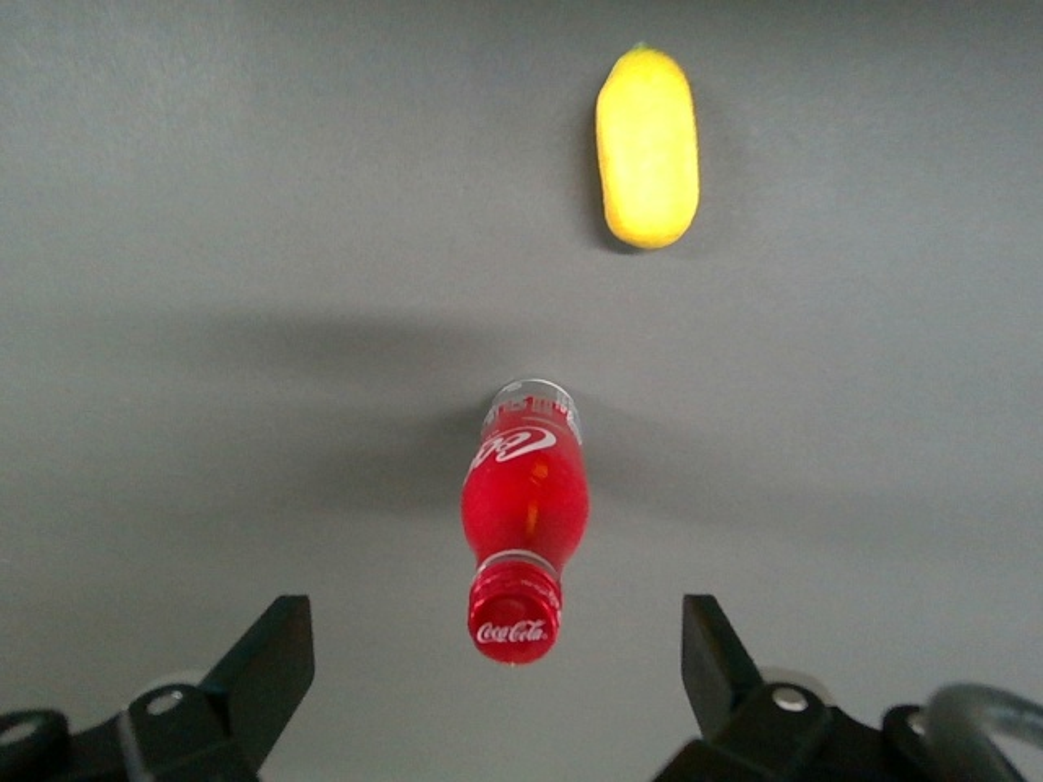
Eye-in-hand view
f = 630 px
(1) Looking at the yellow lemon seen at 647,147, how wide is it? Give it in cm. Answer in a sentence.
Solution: The yellow lemon seen at 647,147 is roughly 4.4 centimeters across.
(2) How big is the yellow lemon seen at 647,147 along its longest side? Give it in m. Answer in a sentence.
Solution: In the real world, the longest dimension of the yellow lemon seen at 647,147 is about 0.087 meters.
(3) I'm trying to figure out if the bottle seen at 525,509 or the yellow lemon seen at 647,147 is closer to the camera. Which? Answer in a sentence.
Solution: Weighing the bottle seen at 525,509 against the yellow lemon seen at 647,147 for camera distance, the nearer is the bottle.
